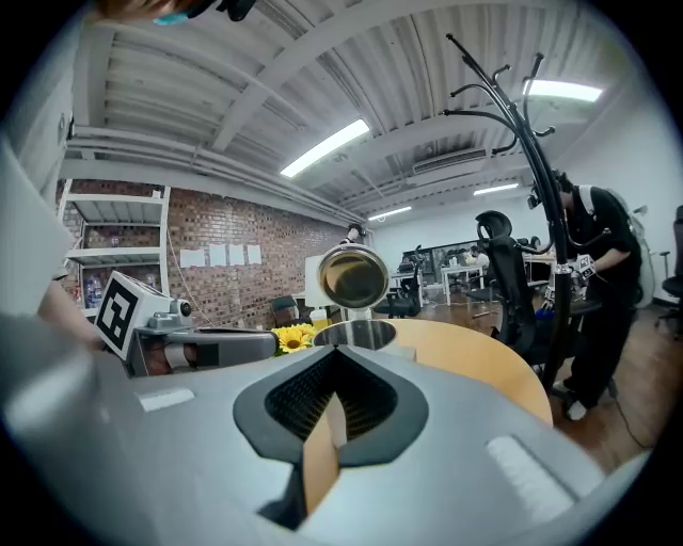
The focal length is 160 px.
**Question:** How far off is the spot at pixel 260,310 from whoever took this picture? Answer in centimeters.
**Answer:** Depth: 225.0 cm.

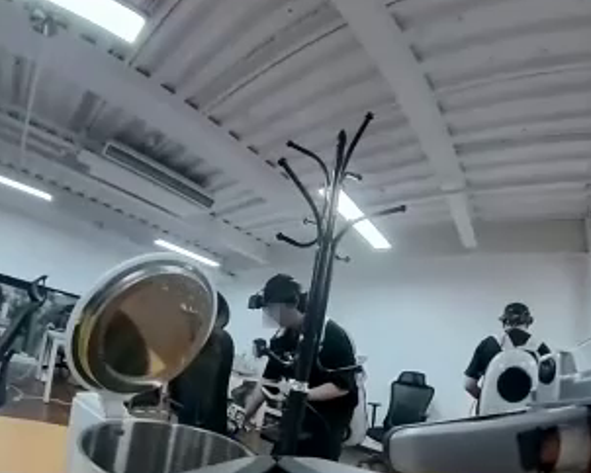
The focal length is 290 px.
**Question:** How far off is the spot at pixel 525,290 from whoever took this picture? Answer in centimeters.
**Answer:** Depth: 281.7 cm.

